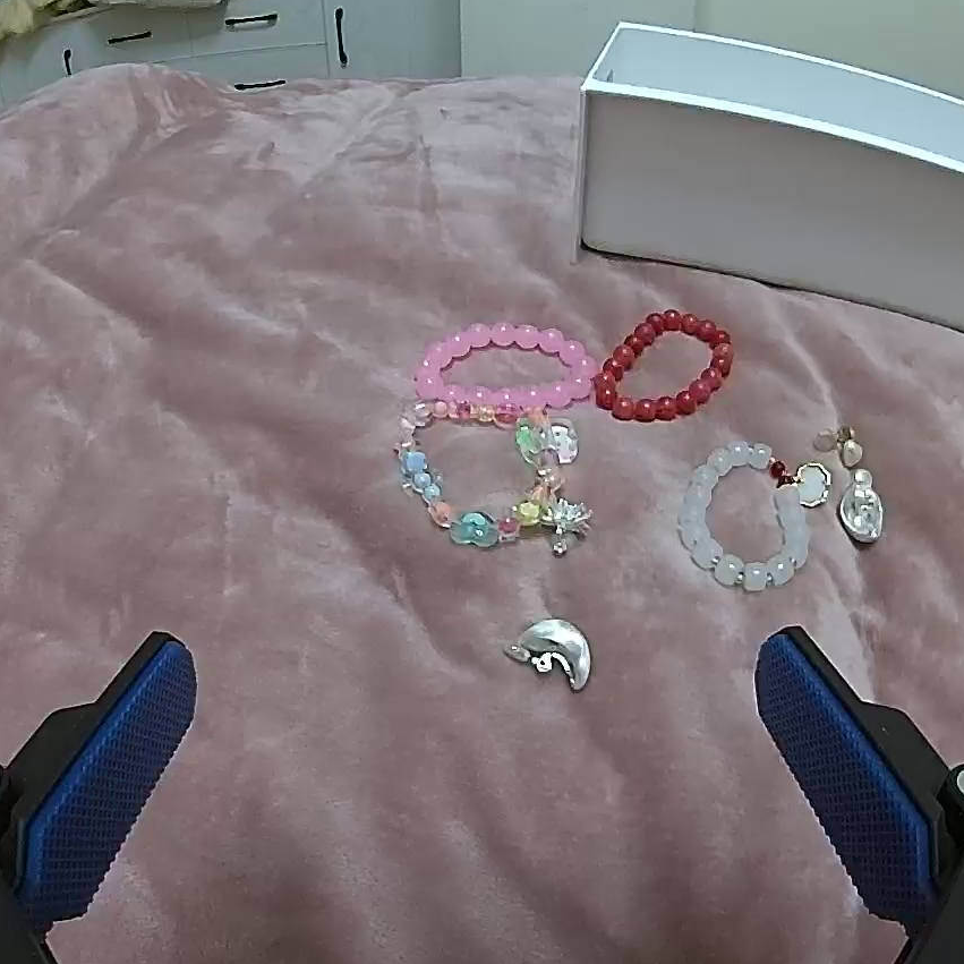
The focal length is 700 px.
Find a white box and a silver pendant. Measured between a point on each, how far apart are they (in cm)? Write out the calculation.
White box: at (722, 154), depth ~ 30.4 cm
Silver pendant: at (552, 640), depth ~ 21.6 cm
Offset across the image ~ 22.6 cm
Depth offset = 30.4 - 21.6 = 8.8 cm
Total distance = sqrt(offset across the image**2 + depth offset**2) = sqrt(22.6**2 + 8.8**2) = 24.3 cm
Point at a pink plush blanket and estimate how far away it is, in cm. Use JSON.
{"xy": [61, 380], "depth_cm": 29.8}
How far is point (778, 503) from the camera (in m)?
0.255
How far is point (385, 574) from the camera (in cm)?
23.8
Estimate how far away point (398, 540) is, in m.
0.248
